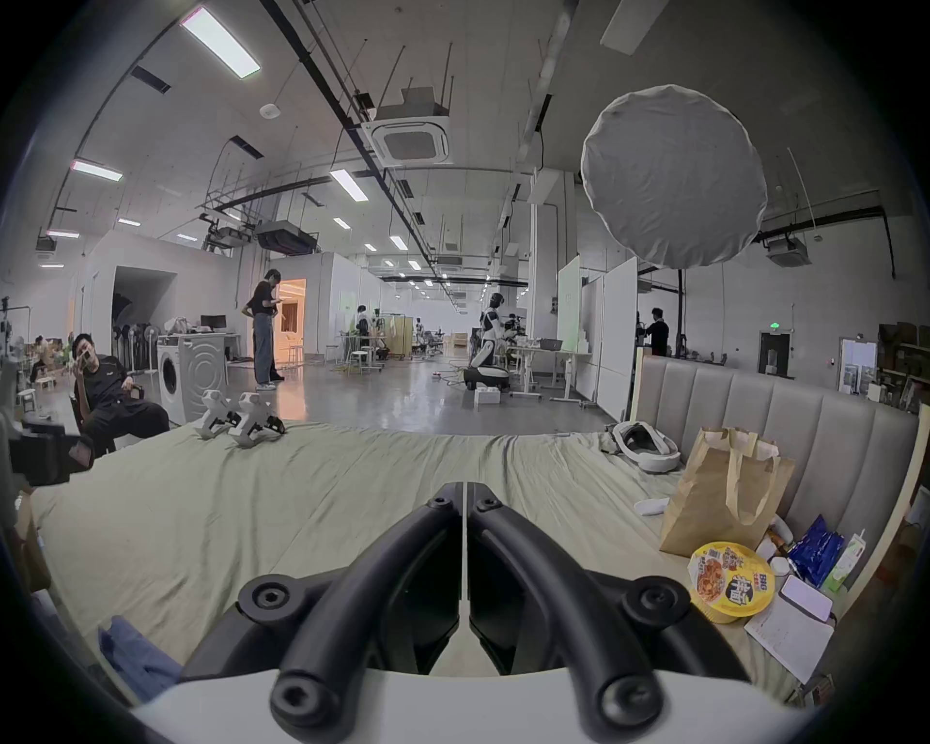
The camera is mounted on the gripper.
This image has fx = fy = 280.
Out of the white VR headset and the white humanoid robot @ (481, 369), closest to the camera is the white VR headset.
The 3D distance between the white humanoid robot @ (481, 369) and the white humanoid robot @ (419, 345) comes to 323.8 cm.
